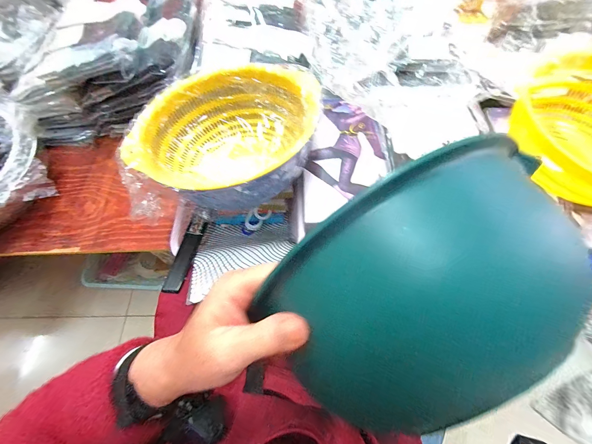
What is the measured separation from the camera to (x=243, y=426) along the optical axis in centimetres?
24.0

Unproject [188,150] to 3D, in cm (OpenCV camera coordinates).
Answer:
(-20.1, -13.3, 48.1)

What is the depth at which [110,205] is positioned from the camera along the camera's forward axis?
0.561m

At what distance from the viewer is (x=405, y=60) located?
1.574 ft

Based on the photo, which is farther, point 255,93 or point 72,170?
point 72,170

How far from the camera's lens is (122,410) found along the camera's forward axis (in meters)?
0.203

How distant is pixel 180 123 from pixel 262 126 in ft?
0.497

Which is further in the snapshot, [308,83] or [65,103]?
[65,103]

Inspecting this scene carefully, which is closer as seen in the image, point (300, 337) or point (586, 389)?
point (300, 337)

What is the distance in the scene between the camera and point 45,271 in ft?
3.363

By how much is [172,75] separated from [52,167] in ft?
1.211

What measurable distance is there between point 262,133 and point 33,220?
51.8cm

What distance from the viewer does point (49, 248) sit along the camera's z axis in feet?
1.681

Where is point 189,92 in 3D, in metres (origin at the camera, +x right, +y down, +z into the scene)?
(-0.193, -0.234, 0.468)

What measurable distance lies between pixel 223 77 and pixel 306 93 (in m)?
0.184

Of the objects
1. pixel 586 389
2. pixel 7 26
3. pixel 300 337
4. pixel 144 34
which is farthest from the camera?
pixel 7 26

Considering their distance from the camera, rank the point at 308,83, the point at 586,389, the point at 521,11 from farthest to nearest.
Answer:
the point at 521,11 > the point at 308,83 > the point at 586,389

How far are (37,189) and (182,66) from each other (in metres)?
0.360

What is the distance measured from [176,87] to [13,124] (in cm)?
32.5

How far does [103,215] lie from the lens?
21.54 inches

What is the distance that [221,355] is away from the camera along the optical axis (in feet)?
0.502

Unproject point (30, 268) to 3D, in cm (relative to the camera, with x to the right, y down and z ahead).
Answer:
(-102.7, 18.1, 99.7)

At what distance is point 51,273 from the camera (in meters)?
1.032
